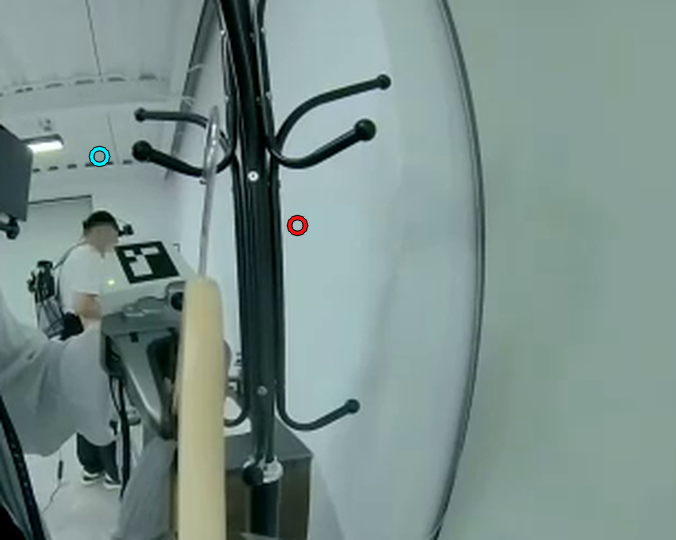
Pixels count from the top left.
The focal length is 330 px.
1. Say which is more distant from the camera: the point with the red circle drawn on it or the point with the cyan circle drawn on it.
the point with the cyan circle drawn on it
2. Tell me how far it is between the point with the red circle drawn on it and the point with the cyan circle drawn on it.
approx. 3.75 m
